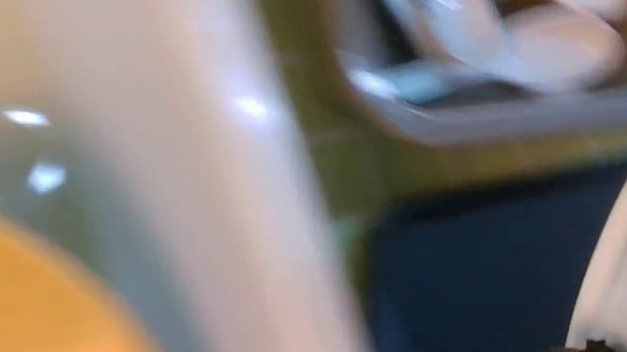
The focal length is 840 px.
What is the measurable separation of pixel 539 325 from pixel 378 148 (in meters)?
0.124

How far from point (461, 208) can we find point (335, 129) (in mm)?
77

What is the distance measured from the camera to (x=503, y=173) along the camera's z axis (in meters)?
0.439

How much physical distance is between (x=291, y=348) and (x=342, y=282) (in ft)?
0.341

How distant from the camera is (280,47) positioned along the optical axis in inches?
15.63

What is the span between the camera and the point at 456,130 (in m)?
0.344

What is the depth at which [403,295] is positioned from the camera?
400 millimetres

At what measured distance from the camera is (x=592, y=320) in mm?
118

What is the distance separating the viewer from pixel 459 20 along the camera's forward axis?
17.06 inches

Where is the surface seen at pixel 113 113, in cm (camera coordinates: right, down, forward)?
(-8.4, -2.6, 35.4)

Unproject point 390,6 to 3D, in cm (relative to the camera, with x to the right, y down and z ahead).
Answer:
(3.8, -8.4, 41.9)

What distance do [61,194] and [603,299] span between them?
0.270 m

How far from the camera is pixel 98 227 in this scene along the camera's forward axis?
1.138 ft

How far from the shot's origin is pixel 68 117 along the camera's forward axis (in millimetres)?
350

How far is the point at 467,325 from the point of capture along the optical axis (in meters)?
0.412

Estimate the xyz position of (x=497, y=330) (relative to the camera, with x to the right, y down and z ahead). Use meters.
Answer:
(0.091, 0.077, 0.418)

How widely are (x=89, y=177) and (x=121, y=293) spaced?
50mm

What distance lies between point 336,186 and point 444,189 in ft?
0.198
